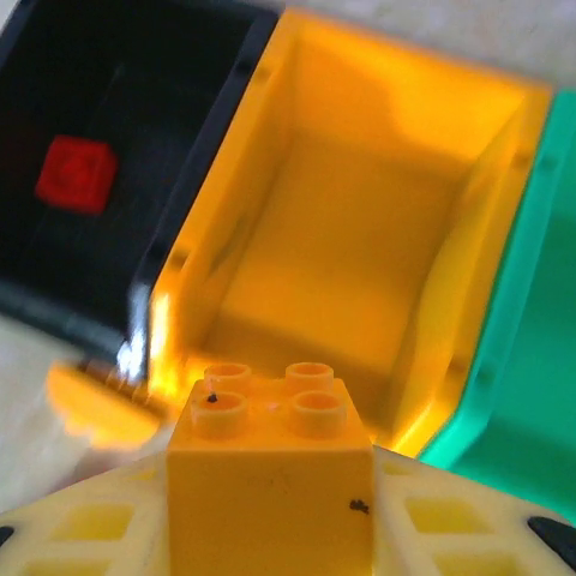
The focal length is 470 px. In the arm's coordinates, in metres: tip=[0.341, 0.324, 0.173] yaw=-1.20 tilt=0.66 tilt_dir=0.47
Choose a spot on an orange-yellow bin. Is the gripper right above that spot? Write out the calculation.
Orange-yellow bin: pixel (341, 240)
Spot straight below the gripper: (268, 471)
Offset right in the picture ~ 0.031 m
Offset up in the picture ~ 0.099 m
Picture right, in the arm's axes = (cos(yaw), sin(yaw)) = (cos(-1.20), sin(-1.20)) = (0.362, -0.932)
Picture up, in the arm's axes = (-sin(yaw), cos(yaw)) = (0.932, 0.362)
Move = offset right * picture right + offset up * picture up = 0.031 * (0.362, -0.932) + 0.099 * (0.932, 0.362) = (0.103, 0.007) m
Goal = tip + move = (0.341, 0.324) + (0.103, 0.007) = (0.444, 0.331) m
Distance to move = sqrt(0.103**2 + 0.007**2) = 0.103 m
Lined up (within 0.02 m)? 0.103 >= 0.02, so no
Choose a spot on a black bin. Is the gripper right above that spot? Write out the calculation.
Black bin: pixel (145, 77)
Spot straight below the gripper: (268, 471)
Offset right in the picture ~ -0.082 m
Offset up in the picture ~ 0.210 m
Picture right, in the arm's axes = (cos(yaw), sin(yaw)) = (cos(-1.20), sin(-1.20)) = (0.362, -0.932)
Picture up, in the arm's axes = (-sin(yaw), cos(yaw)) = (0.932, 0.362)
Move = offset right * picture right + offset up * picture up = -0.082 * (0.362, -0.932) + 0.210 * (0.932, 0.362) = (0.166, 0.152) m
Goal = tip + move = (0.341, 0.324) + (0.166, 0.152) = (0.507, 0.476) m
Distance to move = sqrt(0.166**2 + 0.152**2) = 0.225 m
Lined up (within 0.02 m)? 0.225 >= 0.02, so no
